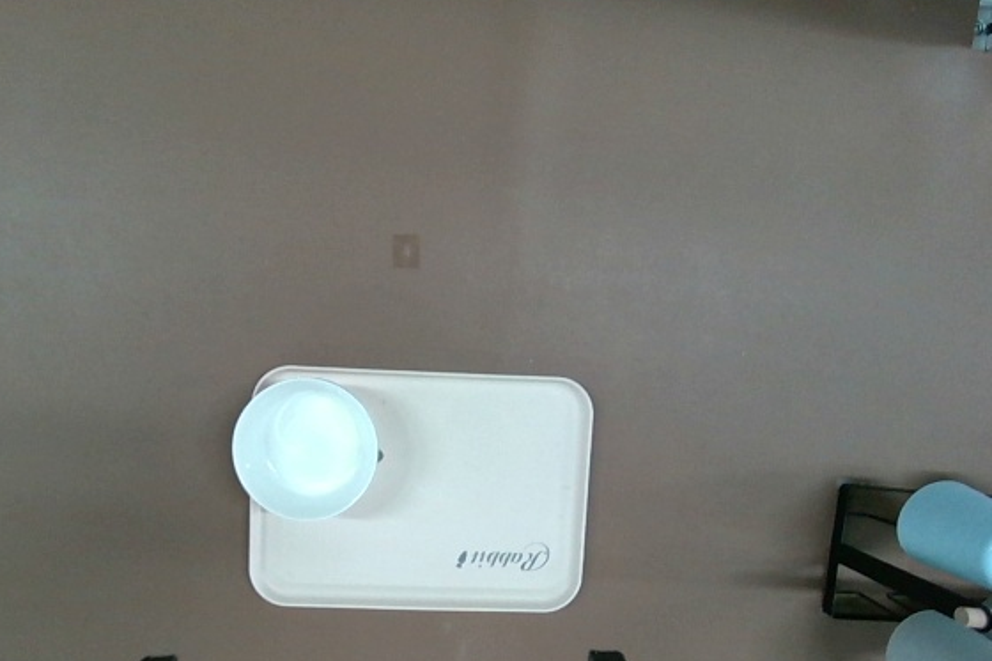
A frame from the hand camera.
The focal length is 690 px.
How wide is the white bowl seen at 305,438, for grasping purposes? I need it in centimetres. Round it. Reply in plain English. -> The span of the white bowl seen at 305,438 from edge to edge is 12cm.
